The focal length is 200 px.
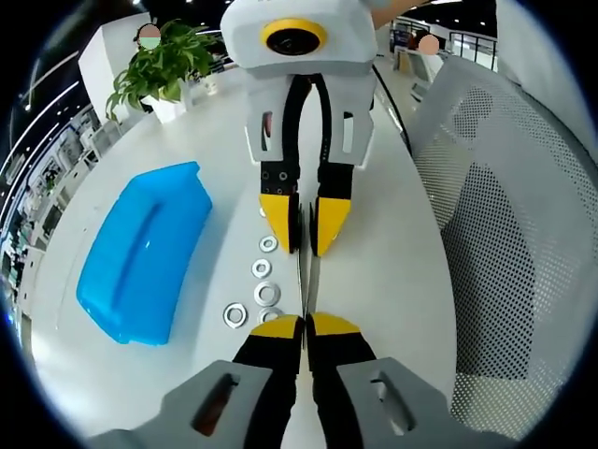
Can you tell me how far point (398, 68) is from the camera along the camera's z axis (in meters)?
3.251

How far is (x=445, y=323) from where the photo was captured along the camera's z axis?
0.103m

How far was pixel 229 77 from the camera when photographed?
0.832 meters

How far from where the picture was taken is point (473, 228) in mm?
135

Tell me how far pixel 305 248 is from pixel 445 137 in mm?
216

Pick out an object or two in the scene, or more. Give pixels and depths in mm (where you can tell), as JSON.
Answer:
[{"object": "tweezers", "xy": [301, 277], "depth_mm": 141}, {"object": "blue container", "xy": [146, 253]}]

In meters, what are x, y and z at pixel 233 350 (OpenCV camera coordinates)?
(-0.048, 0.086, 0.112)

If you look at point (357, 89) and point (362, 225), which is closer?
point (357, 89)

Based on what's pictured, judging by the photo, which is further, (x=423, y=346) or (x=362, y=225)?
(x=362, y=225)

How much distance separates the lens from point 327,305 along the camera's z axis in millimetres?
127

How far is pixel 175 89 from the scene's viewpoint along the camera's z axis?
14.11 inches

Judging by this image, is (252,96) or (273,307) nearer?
(252,96)

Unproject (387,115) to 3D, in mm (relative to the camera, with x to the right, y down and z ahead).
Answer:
(150, -197, 289)

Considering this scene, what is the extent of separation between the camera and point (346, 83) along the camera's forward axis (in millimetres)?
93

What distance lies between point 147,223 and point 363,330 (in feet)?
0.848

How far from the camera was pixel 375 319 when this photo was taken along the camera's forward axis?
0.381ft

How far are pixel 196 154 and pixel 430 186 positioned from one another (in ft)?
1.117

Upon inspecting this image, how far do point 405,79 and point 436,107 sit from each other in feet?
14.927
